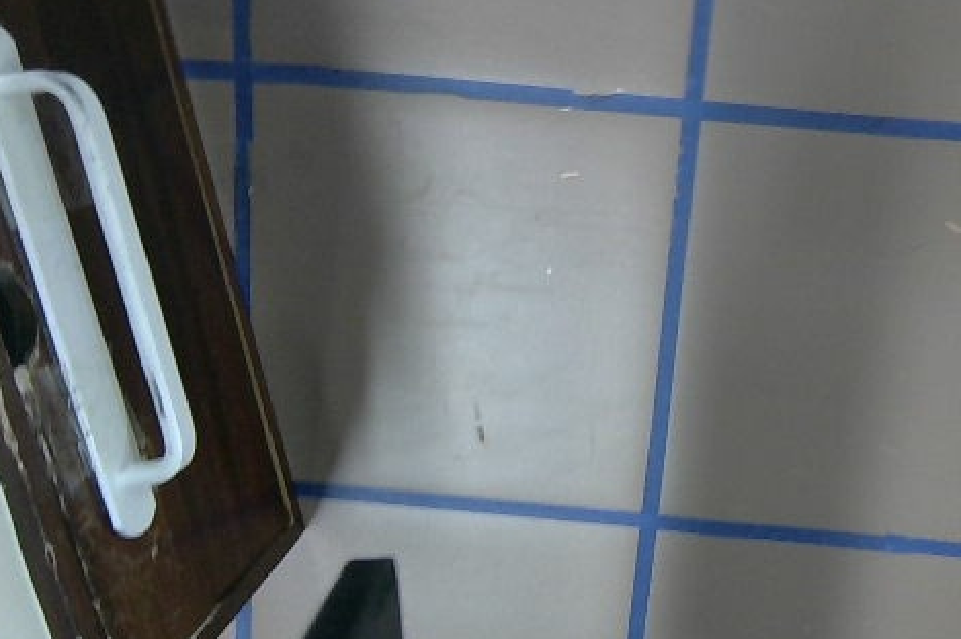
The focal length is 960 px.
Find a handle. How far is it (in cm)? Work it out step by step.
Pixel: (130, 478)
Edges: (30, 69), (157, 485)
Span in the image = √((157 − 30)² + (485 − 69)²) = 435 px
Physical span ≈ 16.1 cm
Distance from the camera = focal length × physical span ÷ span in the image = 960 × 16.1 ÷ 435 = 35.5 cm
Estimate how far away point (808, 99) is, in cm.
49.3
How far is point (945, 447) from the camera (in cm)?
53.7
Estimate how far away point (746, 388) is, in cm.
53.2
